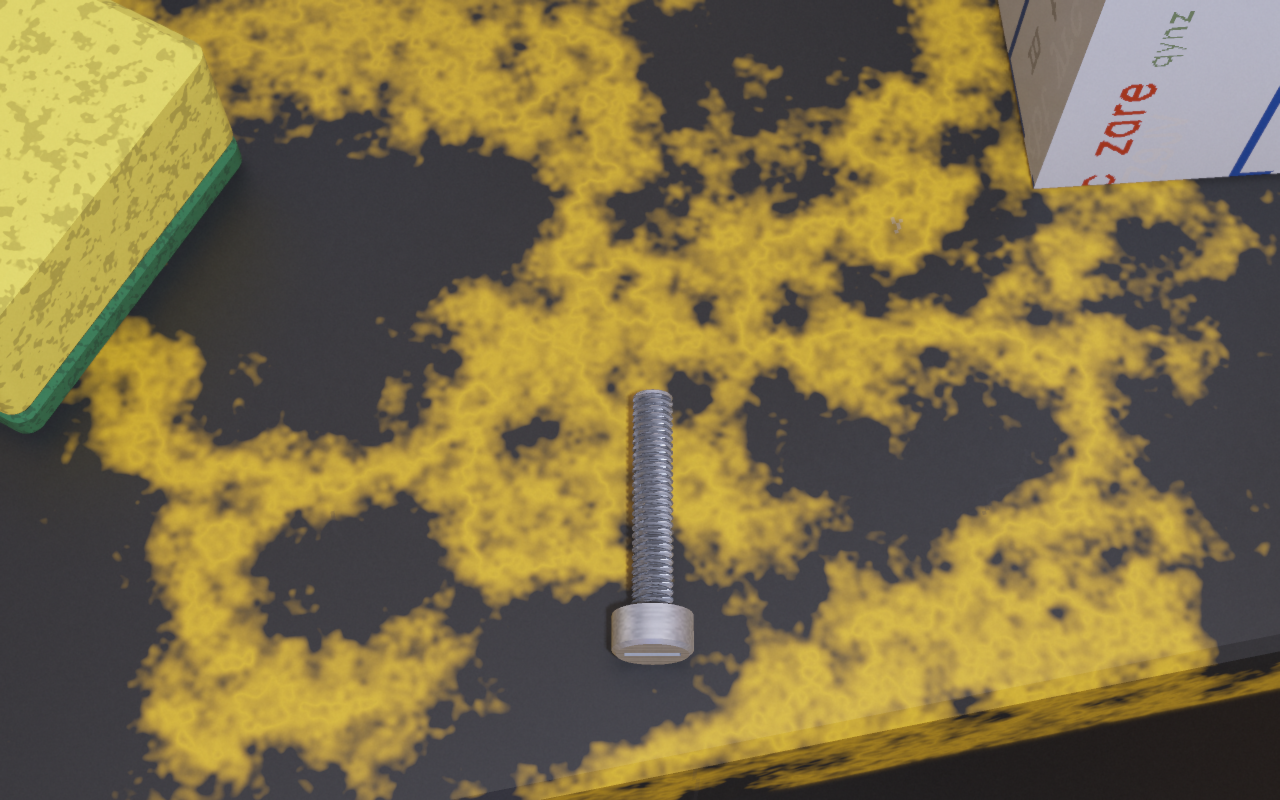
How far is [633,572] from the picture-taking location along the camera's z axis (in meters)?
0.255

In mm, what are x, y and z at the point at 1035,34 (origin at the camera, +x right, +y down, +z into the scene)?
(61, -56, 279)

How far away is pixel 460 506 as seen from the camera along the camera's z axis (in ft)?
0.870

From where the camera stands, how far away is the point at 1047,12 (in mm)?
271

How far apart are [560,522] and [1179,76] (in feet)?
0.361

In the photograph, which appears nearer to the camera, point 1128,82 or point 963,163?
point 1128,82

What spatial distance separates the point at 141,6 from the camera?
30.2 cm

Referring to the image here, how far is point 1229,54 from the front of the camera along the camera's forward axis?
25.6 cm

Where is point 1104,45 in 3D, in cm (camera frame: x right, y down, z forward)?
(6.5, -4.9, 25.2)

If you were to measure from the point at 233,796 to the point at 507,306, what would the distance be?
8.3cm

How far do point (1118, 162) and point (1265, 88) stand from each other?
25mm

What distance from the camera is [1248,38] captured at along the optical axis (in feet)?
0.829

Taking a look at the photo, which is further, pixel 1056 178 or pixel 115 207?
pixel 1056 178

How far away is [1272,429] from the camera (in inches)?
10.64

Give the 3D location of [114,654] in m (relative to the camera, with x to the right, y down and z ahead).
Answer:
(-0.074, 0.036, 0.256)

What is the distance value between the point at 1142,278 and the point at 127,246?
15.4 centimetres

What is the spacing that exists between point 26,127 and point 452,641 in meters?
0.094

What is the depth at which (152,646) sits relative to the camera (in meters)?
0.256

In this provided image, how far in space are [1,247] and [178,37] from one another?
41mm

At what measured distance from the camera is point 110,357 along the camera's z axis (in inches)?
10.83
